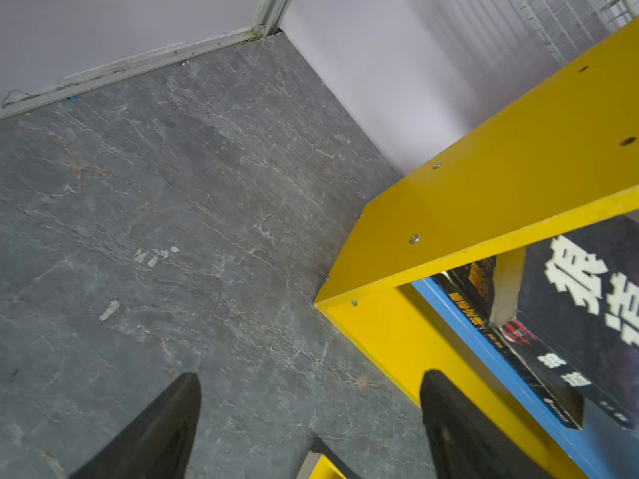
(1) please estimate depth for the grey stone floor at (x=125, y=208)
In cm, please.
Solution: 24.4 cm.
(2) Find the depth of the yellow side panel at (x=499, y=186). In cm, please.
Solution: 21.0 cm.
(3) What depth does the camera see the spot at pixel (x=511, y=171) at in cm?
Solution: 21.1 cm.
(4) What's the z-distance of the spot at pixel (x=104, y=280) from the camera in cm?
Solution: 21.6 cm.
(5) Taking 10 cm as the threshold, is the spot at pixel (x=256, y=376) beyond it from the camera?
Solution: Yes.
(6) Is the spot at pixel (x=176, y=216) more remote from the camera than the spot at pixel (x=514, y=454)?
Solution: Yes.
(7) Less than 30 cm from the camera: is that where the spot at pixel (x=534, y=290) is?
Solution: Yes.
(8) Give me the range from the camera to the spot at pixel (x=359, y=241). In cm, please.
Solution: 35.5 cm.
